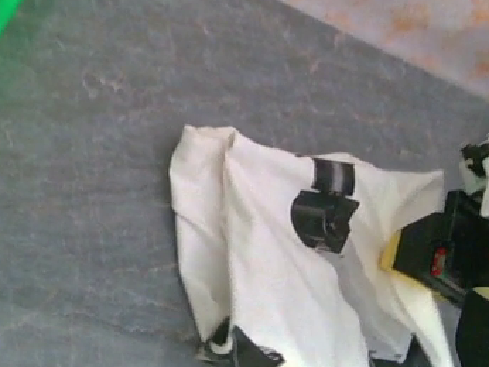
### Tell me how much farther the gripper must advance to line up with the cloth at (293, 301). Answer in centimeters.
23.0 cm from the fingertips.

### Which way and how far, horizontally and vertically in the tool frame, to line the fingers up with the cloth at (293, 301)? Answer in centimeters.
Move 8.0 cm to the right and 22.2 cm down.

